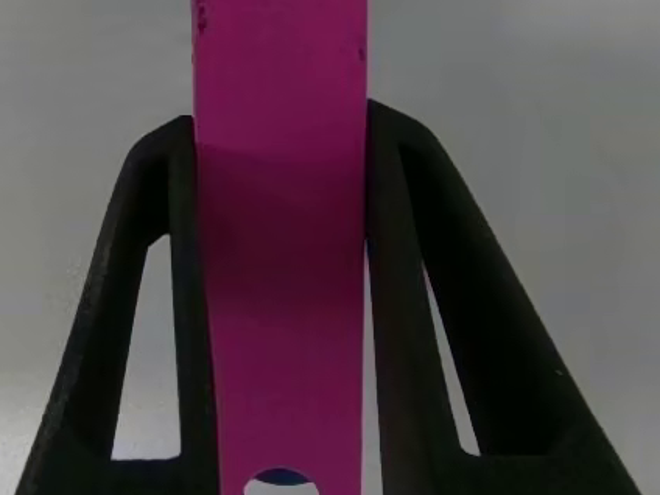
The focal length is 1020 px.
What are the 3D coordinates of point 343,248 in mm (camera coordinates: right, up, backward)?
(1, 0, -121)

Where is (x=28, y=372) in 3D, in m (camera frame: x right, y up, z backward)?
(-0.045, -0.019, -0.147)

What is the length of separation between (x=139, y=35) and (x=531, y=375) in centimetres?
7.6

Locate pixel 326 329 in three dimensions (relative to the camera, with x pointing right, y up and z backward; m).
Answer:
(-0.001, -0.010, -0.124)

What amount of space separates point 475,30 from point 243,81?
49mm

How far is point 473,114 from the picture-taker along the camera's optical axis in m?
0.152

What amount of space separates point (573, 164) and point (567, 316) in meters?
0.023

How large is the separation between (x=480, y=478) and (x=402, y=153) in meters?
0.047

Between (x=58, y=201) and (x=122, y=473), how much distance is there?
68 mm

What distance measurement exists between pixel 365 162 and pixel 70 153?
0.047 m

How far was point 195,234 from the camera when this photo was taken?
0.361 ft

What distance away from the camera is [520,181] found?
15.5cm

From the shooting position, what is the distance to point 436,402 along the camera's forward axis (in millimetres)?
92

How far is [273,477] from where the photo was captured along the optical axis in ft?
0.446

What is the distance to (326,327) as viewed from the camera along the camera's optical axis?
0.408 feet

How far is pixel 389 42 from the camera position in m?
0.147

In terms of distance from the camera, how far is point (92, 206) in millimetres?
144

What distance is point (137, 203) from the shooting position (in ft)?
0.376
